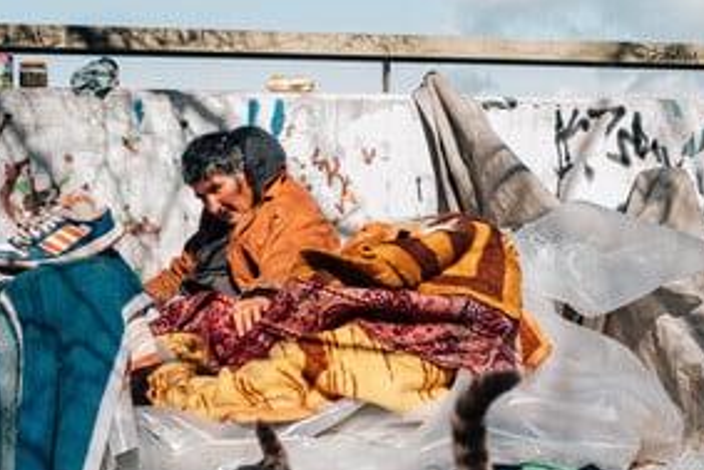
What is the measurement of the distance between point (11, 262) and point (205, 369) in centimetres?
93

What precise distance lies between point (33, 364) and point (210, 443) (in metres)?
0.78

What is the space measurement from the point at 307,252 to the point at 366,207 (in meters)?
3.35

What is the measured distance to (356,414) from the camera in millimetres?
4752

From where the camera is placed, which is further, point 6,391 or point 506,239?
point 506,239

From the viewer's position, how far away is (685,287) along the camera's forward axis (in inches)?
270

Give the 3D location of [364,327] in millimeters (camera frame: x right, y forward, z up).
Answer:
(41, 4814, -304)

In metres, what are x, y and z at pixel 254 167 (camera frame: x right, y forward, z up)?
(-0.39, 5.80, 0.27)

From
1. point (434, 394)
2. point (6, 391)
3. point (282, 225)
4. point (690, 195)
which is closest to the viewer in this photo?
point (6, 391)

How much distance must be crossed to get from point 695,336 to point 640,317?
35 centimetres

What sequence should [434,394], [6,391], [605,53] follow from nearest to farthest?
1. [6,391]
2. [434,394]
3. [605,53]

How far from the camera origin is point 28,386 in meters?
4.02

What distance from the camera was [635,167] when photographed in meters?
8.95

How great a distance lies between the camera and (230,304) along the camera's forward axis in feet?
17.1

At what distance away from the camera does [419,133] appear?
8448mm

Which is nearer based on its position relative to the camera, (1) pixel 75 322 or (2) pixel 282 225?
(1) pixel 75 322

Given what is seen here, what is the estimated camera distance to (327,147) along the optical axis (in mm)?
8355

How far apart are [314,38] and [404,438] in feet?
13.1

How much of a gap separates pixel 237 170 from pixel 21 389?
196 centimetres

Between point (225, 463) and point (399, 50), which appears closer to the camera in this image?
point (225, 463)

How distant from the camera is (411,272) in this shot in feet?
16.2

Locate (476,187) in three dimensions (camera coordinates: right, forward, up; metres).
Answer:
(0.66, 7.75, 0.25)

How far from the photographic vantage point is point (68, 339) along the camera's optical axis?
4180 mm
